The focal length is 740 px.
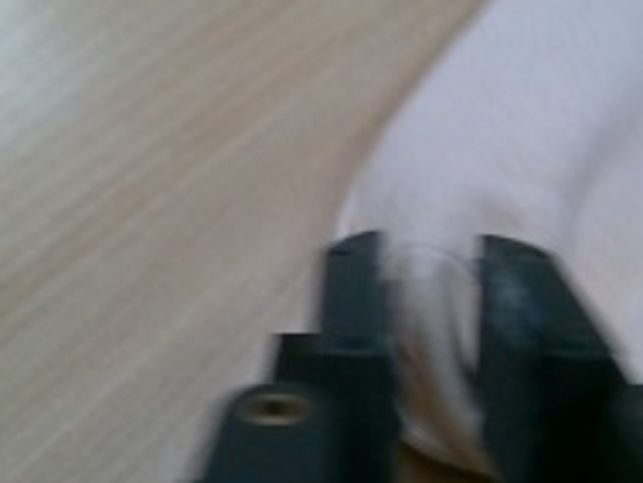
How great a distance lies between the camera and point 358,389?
3.04 inches

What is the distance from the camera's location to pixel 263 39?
16.9 cm

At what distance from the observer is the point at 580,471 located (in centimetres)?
7.6

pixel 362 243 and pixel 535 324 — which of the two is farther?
pixel 362 243

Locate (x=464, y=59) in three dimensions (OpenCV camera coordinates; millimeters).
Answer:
(29, -37, 150)

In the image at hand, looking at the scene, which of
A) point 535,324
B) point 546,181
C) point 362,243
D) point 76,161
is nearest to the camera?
point 535,324

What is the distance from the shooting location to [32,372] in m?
0.124

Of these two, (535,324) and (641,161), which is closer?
(535,324)

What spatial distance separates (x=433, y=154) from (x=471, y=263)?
27mm

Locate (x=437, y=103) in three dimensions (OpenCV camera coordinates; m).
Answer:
(0.022, -0.026, 0.141)

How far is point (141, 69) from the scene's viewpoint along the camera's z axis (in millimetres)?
163

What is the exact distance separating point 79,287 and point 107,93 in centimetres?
4.7

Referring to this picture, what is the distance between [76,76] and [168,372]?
7.3 centimetres

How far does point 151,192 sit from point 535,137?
0.073 meters

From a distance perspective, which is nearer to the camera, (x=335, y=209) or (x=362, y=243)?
(x=362, y=243)

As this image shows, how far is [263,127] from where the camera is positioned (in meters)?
0.155

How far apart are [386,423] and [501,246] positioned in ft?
0.110

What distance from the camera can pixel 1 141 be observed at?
0.498ft

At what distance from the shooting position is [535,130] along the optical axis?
13.2 centimetres

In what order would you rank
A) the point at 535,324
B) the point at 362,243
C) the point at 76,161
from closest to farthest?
the point at 535,324 → the point at 362,243 → the point at 76,161

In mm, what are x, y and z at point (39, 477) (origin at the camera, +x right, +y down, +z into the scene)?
(-44, 37, 114)

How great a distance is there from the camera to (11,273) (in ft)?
0.442
